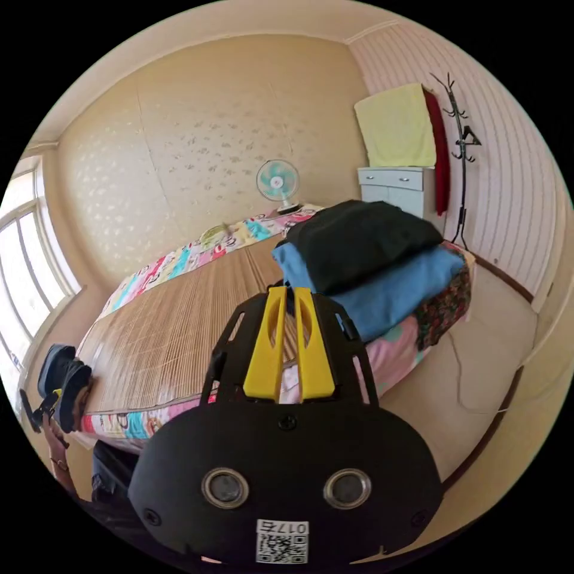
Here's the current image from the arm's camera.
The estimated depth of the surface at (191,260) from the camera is 1.3 m.
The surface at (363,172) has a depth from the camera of 1.8 m.
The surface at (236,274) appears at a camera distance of 0.9 m.
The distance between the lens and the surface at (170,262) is 1.5 m.
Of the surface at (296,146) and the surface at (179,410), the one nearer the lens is the surface at (179,410).
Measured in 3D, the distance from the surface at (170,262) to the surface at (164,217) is 0.6 m.
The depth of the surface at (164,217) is 1.5 m.
